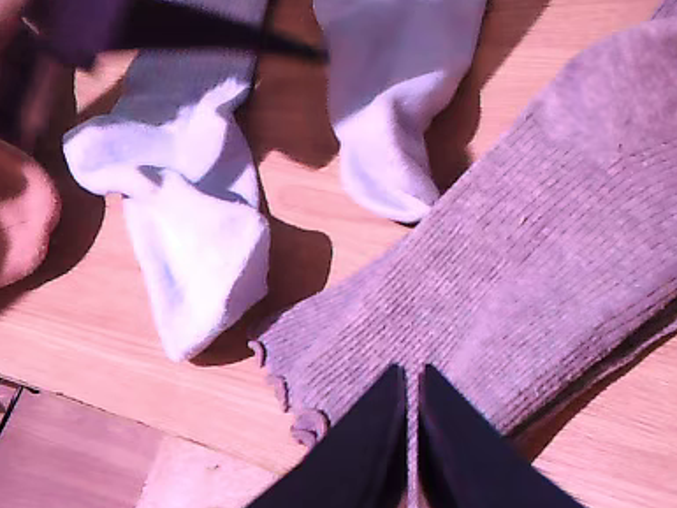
- So how far away from us is the surface at (x=67, y=324) in this picture, in millimeters?
- 342 mm
- Which object has the greater depth, the surface at (x=305, y=173) or the surface at (x=531, y=217)?
- the surface at (x=305, y=173)
- Measure the straight-line distance from the surface at (x=575, y=370) to the surface at (x=259, y=340). In millimeters, please.
- 120 mm
- The surface at (x=572, y=134) is how far from the camera, in millimeters?
- 252 mm
- Depth to the surface at (x=181, y=320), please. In millimeters, please.
- 298 mm
- how far away is the surface at (x=181, y=320) from the surface at (x=572, y=134)
In millimeters, please.
- 154 mm
- Compare the depth of the surface at (x=259, y=340) and the surface at (x=575, y=370). Which is farther?
- the surface at (x=259, y=340)
